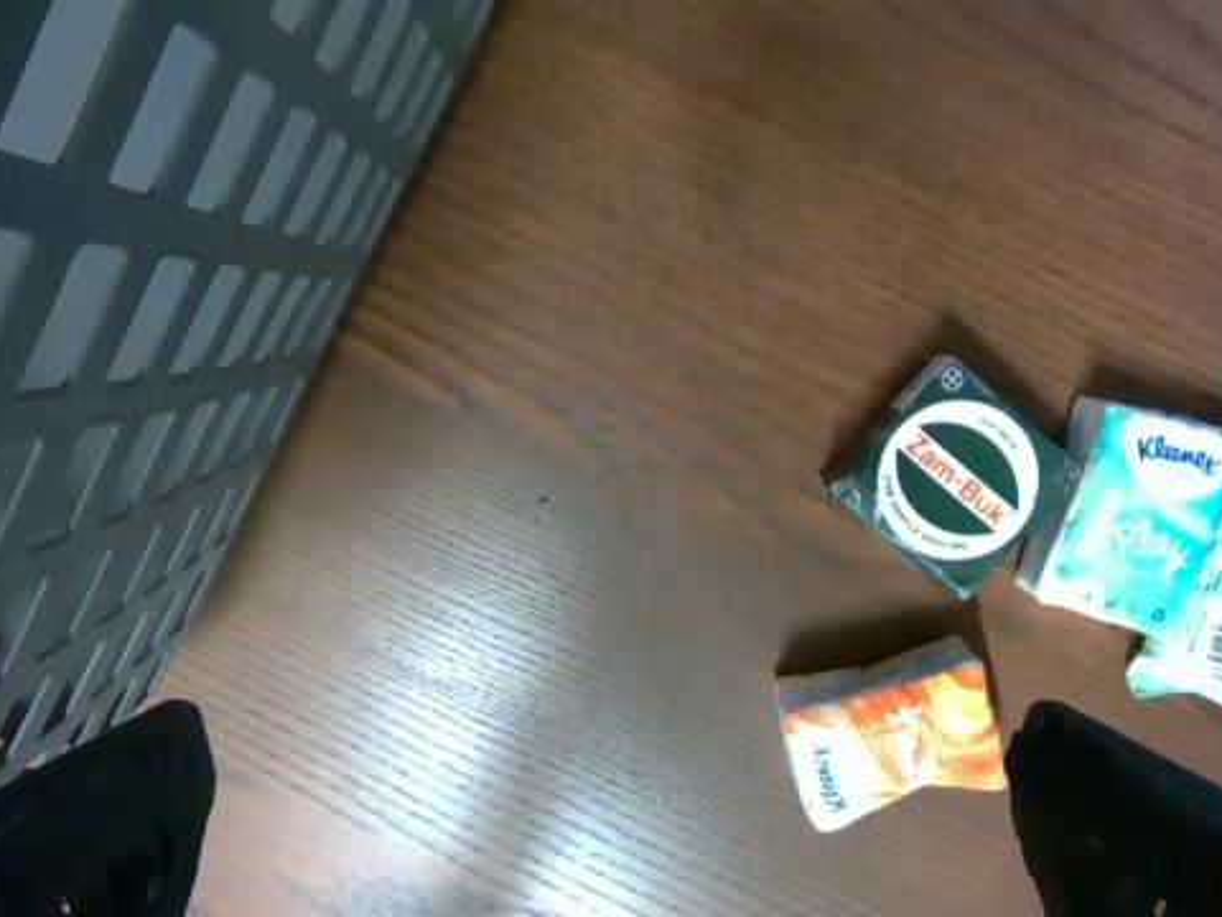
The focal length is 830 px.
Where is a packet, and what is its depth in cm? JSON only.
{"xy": [887, 724], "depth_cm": 28.9}
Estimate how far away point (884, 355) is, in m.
0.309
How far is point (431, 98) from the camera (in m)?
0.276
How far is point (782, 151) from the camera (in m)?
0.303
